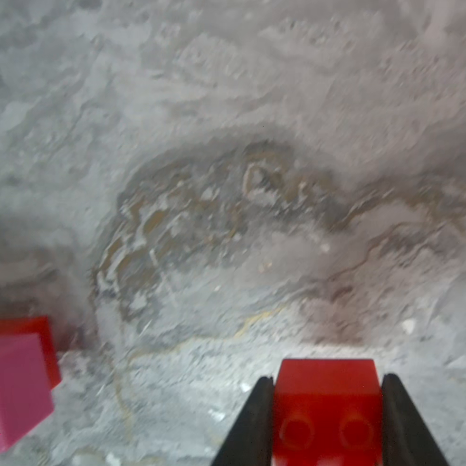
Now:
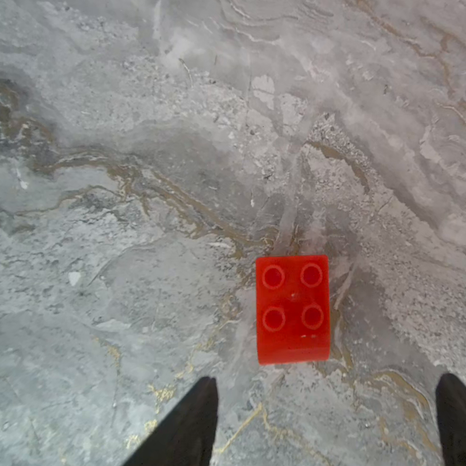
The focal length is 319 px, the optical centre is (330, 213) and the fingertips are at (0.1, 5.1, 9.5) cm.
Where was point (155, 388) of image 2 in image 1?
out of view
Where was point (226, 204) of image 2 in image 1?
out of view
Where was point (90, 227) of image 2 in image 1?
[407, 270]
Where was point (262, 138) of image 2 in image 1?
out of view
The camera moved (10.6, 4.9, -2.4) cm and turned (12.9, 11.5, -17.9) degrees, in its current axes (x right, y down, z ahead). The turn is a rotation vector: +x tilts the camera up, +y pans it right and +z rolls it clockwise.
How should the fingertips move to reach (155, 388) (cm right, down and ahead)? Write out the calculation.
In image 1: out of view, so can't triangulate
Estimated depth ≈ 14.6 cm
Right of the camera ≈ -8.0 cm
Down from the camera ≈ 7.5 cm
Offset = (right, down, depth) − fingertips = (-8.0, 7.5, 14.6) − (0.1, 5.1, 9.5) = (-8.1, 2.4, 5.1) cm
Between the fingers? no
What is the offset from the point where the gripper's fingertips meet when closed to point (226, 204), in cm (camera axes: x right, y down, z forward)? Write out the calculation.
In image 1: out of view, so can't triangulate
Estimated depth ≈ 15.7 cm
Right of the camera = (x − centre x) × depth ÷ focal length = (226 − 330) × 15.7 ÷ 319 = -5.1 cm
Down from the camera = (y − centre y) × depth ÷ focal length = (204 − 213) × 15.7 ÷ 319 = -0.4 cm
Offset = (right, down, depth) − fingertips = (-5.1, -0.4, 15.7) − (0.1, 5.1, 9.5) = (-5.2, -5.5, 6.2) cm
Between the fingers? no
